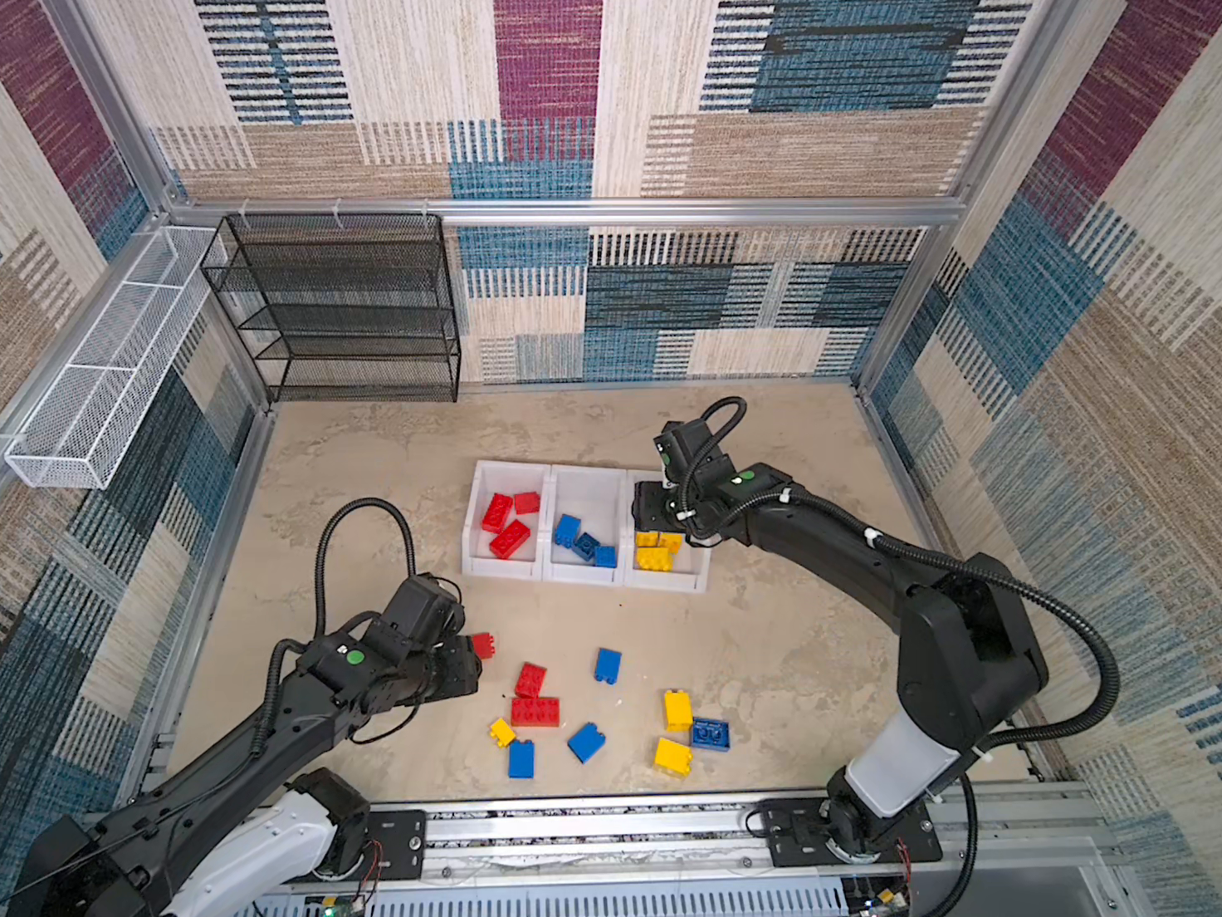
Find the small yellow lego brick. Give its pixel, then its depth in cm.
(502, 734), 81.9 cm
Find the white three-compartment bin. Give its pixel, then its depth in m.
(523, 518), 1.020 m
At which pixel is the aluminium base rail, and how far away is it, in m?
(559, 862), 0.743 m
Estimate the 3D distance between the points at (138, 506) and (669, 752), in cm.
79.3
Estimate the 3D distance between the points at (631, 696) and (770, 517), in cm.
38.7
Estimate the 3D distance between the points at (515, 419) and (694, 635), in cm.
49.6
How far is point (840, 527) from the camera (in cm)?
56.0
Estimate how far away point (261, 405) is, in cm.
124.9
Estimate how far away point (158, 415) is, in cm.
94.1
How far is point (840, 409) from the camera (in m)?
1.186
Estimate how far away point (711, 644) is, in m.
0.900
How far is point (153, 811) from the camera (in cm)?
44.0
